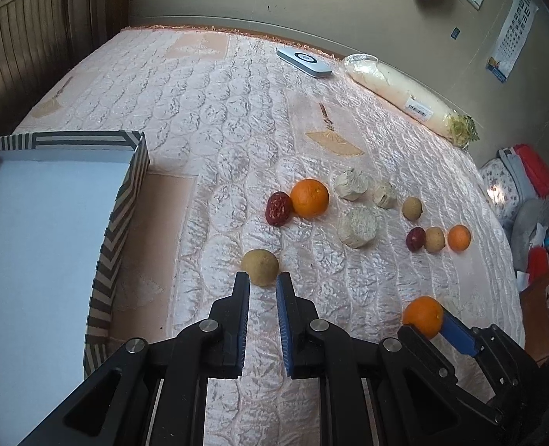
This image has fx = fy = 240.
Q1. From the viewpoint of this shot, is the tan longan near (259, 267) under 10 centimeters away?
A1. no

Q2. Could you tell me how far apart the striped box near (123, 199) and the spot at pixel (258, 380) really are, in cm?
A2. My estimate is 14 centimeters.

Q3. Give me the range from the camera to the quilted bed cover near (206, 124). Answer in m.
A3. The quilted bed cover near (206, 124) sits about 0.23 meters away.

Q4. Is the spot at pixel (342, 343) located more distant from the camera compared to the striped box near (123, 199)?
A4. no

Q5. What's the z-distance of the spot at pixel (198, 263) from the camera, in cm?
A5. Somewhere near 16 centimeters.

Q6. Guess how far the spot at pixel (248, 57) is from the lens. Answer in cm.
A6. Roughly 33 centimeters.

